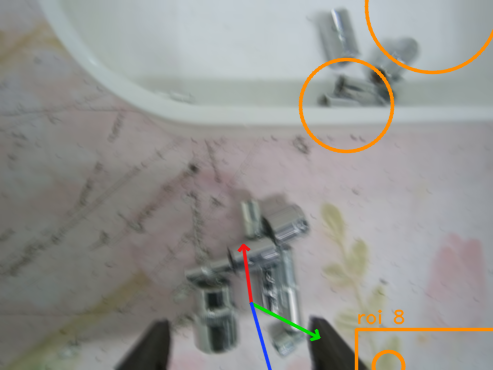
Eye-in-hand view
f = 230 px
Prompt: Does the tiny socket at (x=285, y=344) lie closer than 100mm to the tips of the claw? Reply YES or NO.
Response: YES.

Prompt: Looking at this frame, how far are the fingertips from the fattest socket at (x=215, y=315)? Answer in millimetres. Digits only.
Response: 26

